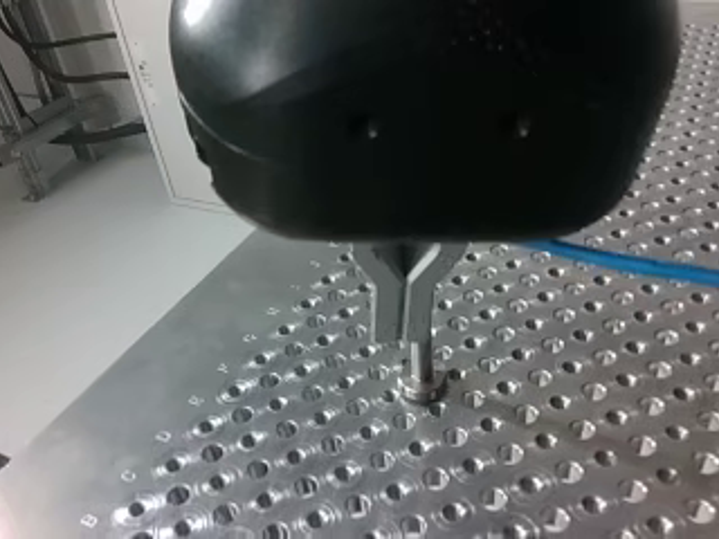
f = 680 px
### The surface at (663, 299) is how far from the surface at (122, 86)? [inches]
75.5 in

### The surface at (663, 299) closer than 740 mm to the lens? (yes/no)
yes

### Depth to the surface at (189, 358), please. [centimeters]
29.7 cm

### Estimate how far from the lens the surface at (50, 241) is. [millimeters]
1729 mm

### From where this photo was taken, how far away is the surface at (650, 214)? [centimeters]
35.3 cm

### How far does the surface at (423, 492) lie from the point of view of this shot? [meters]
0.231 m

